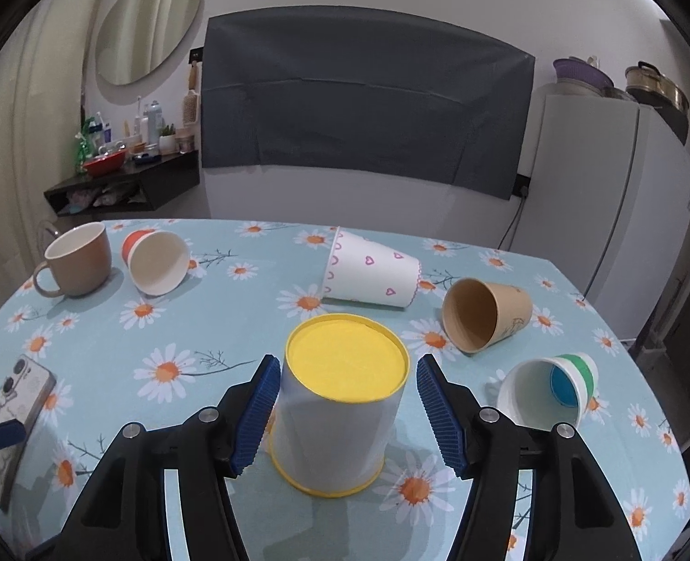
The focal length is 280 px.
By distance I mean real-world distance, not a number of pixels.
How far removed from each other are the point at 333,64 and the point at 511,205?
816 mm

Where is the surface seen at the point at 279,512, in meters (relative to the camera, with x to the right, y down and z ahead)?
(-0.038, 0.133, 0.118)

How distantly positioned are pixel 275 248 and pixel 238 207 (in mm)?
709

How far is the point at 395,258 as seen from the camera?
10.58 inches

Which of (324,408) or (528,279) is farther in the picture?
(528,279)

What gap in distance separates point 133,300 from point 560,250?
3.377 feet

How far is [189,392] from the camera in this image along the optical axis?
17.8cm

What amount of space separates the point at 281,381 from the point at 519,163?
1.10 meters

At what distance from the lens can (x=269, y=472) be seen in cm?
14.0

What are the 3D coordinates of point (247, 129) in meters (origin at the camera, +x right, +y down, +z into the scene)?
(-0.334, -0.519, 0.824)

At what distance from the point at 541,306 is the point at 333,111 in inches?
31.73

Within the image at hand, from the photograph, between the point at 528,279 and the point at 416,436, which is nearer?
the point at 416,436

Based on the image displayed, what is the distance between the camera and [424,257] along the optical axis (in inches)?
16.01

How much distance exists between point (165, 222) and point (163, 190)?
40.7 cm

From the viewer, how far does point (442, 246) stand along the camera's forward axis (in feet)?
1.49

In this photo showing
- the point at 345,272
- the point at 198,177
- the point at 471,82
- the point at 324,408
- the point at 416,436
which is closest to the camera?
the point at 324,408

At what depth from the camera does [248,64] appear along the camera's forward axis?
69.4 centimetres

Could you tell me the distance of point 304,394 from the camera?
99mm

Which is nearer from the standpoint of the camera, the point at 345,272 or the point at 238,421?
the point at 238,421

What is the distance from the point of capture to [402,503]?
0.13 metres

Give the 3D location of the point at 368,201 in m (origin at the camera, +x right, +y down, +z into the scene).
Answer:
(0.081, -0.276, 0.955)

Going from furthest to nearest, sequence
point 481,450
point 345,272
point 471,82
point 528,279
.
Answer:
point 471,82 → point 528,279 → point 345,272 → point 481,450

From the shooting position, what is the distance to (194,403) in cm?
17.1
